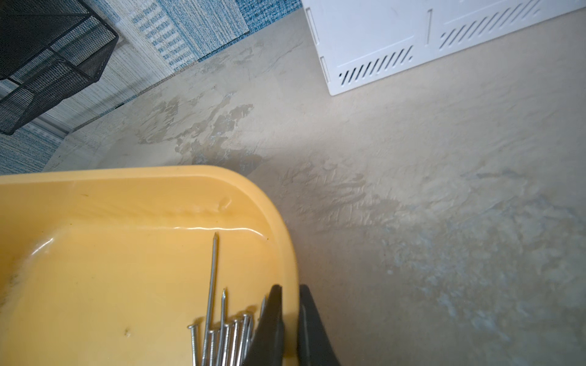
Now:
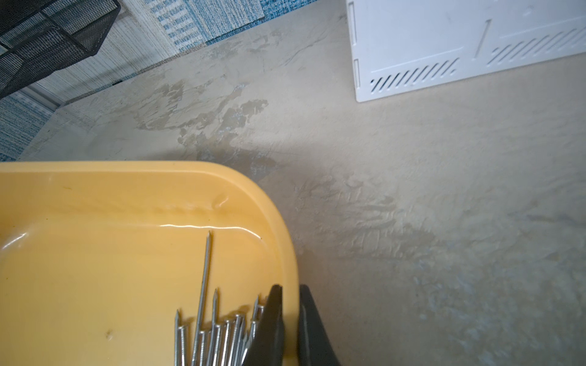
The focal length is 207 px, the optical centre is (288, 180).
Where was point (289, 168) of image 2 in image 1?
[273, 161]
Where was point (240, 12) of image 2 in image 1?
[226, 30]
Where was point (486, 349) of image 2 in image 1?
[442, 291]
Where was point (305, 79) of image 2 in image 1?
[285, 82]
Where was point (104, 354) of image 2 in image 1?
[114, 337]
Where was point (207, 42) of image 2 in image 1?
[199, 60]
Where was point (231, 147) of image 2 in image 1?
[222, 149]
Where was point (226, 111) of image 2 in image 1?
[216, 118]
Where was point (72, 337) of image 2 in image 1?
[86, 326]
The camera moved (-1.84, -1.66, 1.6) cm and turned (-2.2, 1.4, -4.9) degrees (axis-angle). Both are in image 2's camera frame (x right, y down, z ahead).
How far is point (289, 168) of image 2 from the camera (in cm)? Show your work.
Match in image 1: (273, 161)
Lens distortion: small
Corrected for the turn = (273, 161) rotated by (2.2, -1.4, 4.9) degrees = (270, 151)
Disparity in x = 270 − 289 = -19 px
Pixels from centre = 270 − 288 = -18 px
Depth = (focal length × move right − pixels from centre × move ahead) / disparity = (207 × (-1.84) − (-18) × 1.6) / (-19) = (-380.88 − (-28.8)) / (-19) = -352.08 / (-19) = 18.5 cm
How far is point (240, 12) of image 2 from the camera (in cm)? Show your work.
Match in image 1: (226, 30)
Lens distortion: small, but non-square pixels can throw off triangulation
Depth ≈ 36.5 cm
